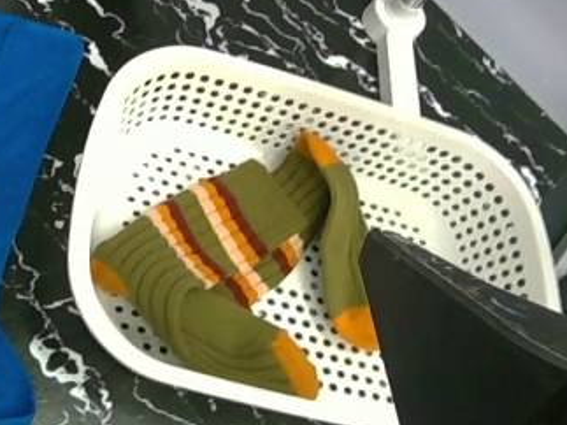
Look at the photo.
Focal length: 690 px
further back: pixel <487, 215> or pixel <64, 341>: pixel <487, 215>
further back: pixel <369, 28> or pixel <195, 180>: pixel <369, 28>
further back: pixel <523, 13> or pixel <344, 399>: pixel <523, 13>
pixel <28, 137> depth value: 482mm
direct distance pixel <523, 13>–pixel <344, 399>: 502mm
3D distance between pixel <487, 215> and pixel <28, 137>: 373mm
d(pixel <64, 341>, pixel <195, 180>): 164mm
